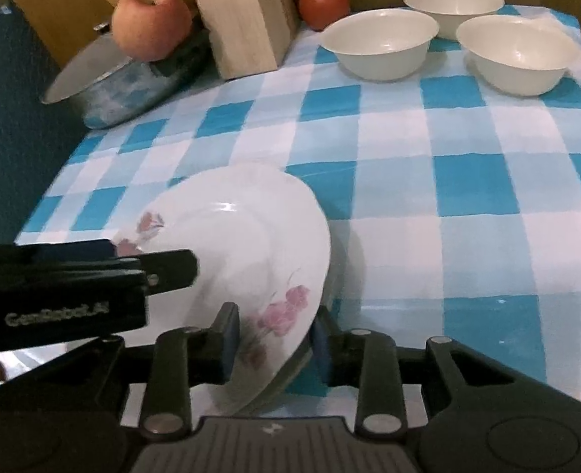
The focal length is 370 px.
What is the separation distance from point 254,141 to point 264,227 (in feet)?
0.521

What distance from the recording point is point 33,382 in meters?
0.059

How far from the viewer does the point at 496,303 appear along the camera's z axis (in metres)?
0.174

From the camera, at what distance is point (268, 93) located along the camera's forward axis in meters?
0.369

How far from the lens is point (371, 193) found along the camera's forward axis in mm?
246

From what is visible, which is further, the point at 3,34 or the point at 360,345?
the point at 3,34

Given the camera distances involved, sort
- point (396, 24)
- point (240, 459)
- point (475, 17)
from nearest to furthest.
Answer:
point (240, 459), point (475, 17), point (396, 24)

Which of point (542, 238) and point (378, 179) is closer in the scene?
point (542, 238)

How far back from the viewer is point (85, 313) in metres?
0.109

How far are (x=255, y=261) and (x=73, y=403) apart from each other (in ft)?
0.410

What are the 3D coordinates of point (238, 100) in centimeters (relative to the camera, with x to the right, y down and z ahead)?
(-5.5, -14.5, 37.9)

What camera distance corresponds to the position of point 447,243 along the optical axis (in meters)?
0.205

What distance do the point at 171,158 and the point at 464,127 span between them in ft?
0.876

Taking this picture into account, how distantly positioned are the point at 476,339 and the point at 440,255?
0.055 metres

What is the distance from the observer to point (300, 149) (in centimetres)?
29.6

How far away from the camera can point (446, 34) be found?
0.337 meters

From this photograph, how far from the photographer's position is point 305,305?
0.457ft

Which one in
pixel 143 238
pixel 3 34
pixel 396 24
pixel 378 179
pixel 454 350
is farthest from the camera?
pixel 3 34

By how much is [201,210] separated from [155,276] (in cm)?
7.0

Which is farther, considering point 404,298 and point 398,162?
point 398,162

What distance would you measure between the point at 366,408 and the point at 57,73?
3.154 ft

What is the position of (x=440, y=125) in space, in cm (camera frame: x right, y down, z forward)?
(11.8, -8.6, 26.8)

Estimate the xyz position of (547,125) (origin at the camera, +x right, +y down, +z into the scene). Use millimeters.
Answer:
(205, -86, 235)
